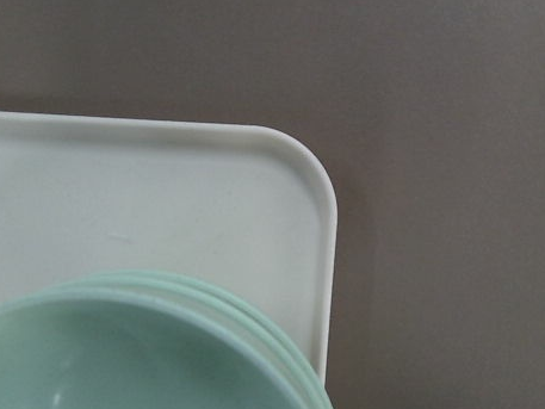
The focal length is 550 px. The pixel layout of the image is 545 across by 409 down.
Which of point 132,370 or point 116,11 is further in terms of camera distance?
point 116,11

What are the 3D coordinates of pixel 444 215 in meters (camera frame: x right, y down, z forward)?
(0.069, 0.004, 0.220)

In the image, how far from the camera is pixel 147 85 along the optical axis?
231 millimetres

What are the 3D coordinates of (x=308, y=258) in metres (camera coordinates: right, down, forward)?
(0.015, 0.022, 0.226)

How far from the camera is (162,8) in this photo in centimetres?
22.8

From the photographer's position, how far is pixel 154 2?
22.8cm

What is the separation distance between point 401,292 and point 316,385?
0.170 feet

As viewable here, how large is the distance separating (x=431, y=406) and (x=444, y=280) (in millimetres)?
53

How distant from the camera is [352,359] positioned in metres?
0.228

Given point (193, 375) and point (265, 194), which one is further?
point (265, 194)

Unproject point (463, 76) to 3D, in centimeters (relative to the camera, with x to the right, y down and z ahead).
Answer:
(7.5, -5.0, 21.6)

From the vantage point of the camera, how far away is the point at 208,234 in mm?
230

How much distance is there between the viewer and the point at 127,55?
0.231 meters

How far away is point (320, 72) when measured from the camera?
22.2 centimetres

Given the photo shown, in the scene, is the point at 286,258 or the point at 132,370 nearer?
the point at 132,370

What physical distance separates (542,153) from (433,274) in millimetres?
64

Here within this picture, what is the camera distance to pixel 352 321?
0.745 ft

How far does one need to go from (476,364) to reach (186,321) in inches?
4.71

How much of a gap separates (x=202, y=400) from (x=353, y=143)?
116 mm

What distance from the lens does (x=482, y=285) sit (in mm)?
220

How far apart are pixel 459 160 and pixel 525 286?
0.190 ft
